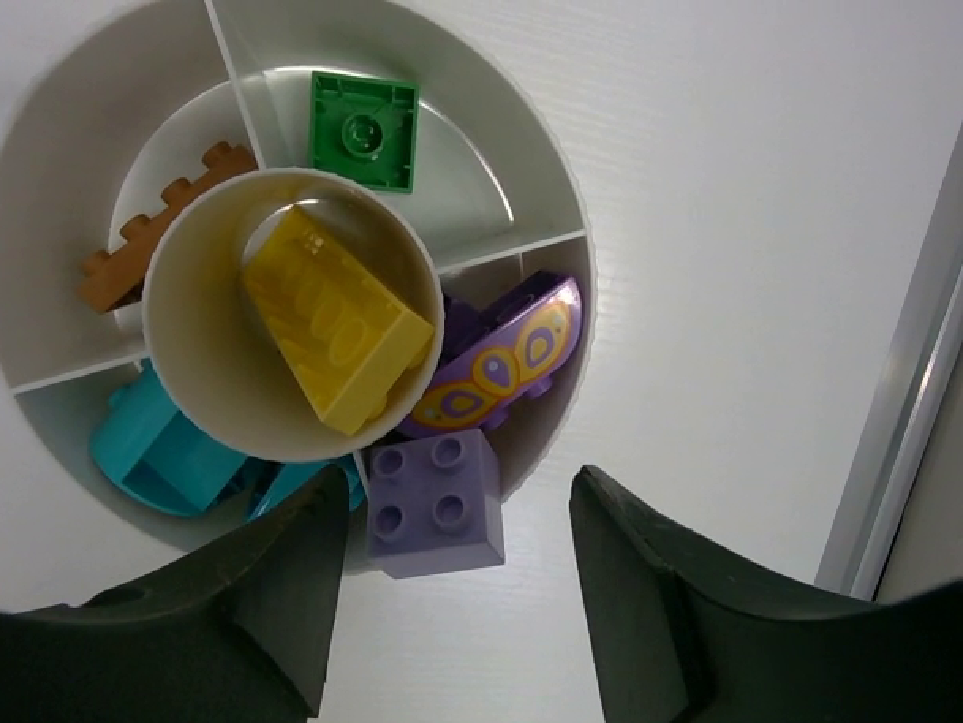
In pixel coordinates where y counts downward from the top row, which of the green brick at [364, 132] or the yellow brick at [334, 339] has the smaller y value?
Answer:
The green brick.
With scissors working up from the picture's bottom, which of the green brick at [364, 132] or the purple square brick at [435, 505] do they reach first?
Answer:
The purple square brick.
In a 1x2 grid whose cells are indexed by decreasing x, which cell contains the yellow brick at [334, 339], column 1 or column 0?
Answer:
Column 1.
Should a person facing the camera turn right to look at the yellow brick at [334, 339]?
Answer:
Yes.
